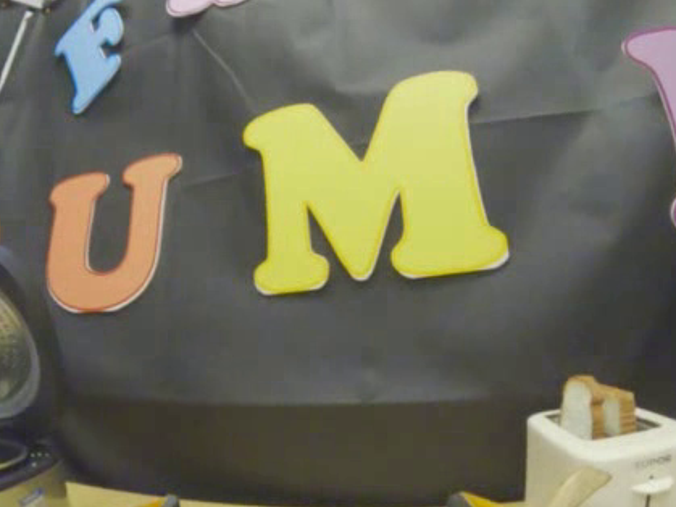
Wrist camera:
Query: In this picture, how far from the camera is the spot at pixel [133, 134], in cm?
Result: 96.5cm
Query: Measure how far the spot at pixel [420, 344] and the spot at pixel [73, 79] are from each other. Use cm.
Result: 103.6cm
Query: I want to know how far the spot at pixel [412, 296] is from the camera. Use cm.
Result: 68.5cm
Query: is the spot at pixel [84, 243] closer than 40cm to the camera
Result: nope
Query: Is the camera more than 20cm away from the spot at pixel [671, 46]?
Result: yep
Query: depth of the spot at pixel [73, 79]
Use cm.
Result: 109.3cm
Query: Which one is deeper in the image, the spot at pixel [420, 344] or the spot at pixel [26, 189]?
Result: the spot at pixel [26, 189]
